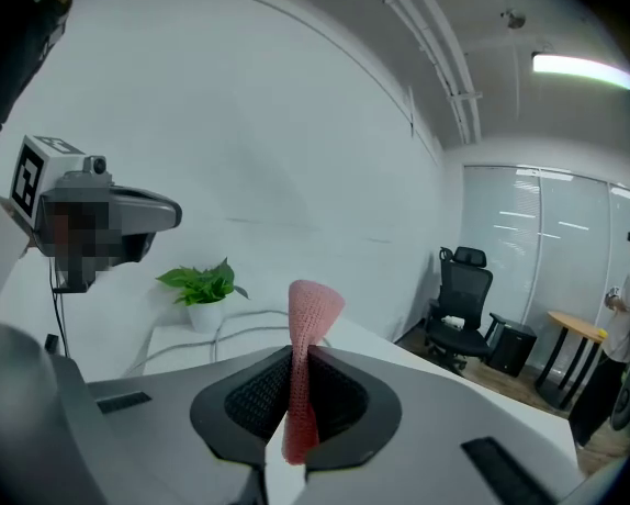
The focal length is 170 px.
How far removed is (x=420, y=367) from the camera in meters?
0.33

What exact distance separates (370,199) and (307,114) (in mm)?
517

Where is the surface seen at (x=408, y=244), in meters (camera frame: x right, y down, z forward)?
(0.787, -0.077, 1.303)

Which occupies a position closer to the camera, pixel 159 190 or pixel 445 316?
pixel 159 190

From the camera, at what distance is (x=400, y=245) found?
3.898 feet

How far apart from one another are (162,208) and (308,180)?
561mm

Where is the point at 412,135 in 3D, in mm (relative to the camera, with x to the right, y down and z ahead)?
(834, -1010, 1174)

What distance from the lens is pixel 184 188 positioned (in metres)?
0.36

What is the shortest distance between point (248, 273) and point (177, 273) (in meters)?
0.22

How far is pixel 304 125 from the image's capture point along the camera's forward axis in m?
0.56

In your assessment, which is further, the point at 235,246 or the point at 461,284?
the point at 461,284

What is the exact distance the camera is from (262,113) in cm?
45.9

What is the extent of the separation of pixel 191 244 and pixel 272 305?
342 mm

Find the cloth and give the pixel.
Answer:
[313,310]

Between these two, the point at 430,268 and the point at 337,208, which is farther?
the point at 430,268

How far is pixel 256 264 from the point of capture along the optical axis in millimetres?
523

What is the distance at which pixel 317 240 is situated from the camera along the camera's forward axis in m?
0.67

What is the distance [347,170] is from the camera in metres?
0.73
